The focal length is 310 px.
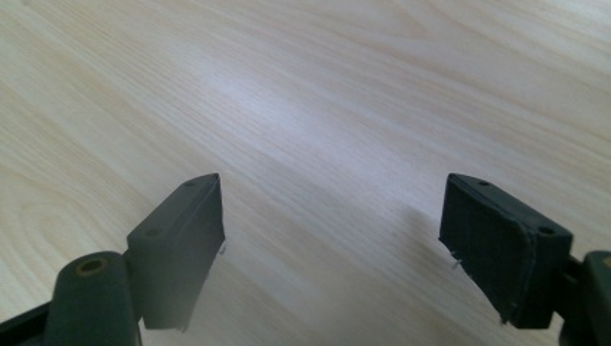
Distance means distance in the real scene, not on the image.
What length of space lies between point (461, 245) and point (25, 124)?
0.653 feet

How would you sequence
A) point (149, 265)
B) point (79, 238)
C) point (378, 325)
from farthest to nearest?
point (79, 238) → point (378, 325) → point (149, 265)

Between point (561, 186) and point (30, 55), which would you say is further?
point (30, 55)

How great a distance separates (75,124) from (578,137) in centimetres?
22.2

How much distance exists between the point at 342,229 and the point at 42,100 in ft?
0.533

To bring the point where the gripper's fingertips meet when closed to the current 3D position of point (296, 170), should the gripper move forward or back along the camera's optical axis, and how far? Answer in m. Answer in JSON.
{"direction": "forward", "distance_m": 0.020}

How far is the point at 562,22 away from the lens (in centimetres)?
13.7

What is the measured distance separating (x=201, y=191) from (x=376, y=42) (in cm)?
10.8

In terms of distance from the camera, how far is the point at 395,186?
126 mm

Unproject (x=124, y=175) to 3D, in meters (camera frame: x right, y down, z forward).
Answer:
(-0.081, 0.001, 0.140)

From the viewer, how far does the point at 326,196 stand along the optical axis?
12.8cm

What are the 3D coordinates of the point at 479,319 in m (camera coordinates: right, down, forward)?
(0.062, 0.052, 0.111)

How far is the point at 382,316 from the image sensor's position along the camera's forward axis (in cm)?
11.4

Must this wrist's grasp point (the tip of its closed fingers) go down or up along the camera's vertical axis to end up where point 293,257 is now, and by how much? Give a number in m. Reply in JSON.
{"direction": "down", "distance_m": 0.025}

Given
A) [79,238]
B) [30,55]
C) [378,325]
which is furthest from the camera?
[30,55]

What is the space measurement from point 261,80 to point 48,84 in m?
0.113

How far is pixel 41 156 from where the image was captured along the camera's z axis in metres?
0.147

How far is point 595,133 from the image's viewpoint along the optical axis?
12.4cm

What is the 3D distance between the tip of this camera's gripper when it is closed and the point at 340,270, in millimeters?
30

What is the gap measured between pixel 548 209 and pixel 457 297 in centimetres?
4.9

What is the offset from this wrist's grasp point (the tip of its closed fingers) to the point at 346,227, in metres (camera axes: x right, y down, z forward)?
(0.008, 0.013, 0.012)

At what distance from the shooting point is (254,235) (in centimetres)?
12.7

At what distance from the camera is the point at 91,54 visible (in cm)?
16.2

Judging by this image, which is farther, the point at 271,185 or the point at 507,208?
the point at 271,185

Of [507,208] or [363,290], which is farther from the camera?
[363,290]

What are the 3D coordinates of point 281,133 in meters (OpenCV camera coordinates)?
(-0.010, -0.018, 0.137)

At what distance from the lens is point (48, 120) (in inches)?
6.02
